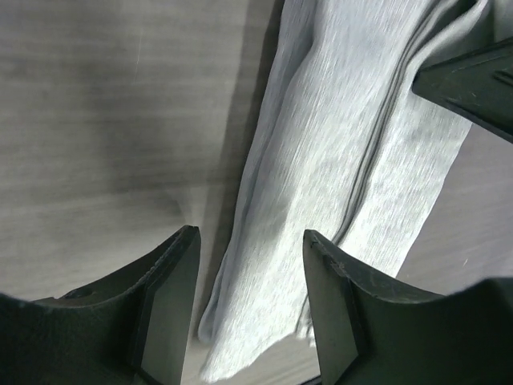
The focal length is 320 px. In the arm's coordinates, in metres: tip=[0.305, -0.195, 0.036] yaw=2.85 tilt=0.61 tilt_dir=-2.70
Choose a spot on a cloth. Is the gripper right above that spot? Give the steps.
Cloth: at (351, 156)
Spot straight below the gripper: (229, 209)
Error right in the image ≈ 0.076 m
Error up in the image ≈ 0.020 m
Image right, in the arm's axes = (cos(yaw), sin(yaw)) = (cos(2.85), sin(2.85)) = (-0.958, 0.287)
Image up, in the arm's axes = (-sin(yaw), cos(yaw)) = (-0.287, -0.958)
Move = error right · image right + error up · image up = 0.076 · (-0.958, 0.287) + 0.020 · (-0.287, -0.958) = (-0.079, 0.003) m
Goal = tip + move = (0.305, -0.195) + (-0.079, 0.003) = (0.226, -0.192) m
Distance to move = √((-0.079)² + 0.003²) = 0.079 m
Lined up (within 0.02 m)? 0.079 ≥ 0.02, so no
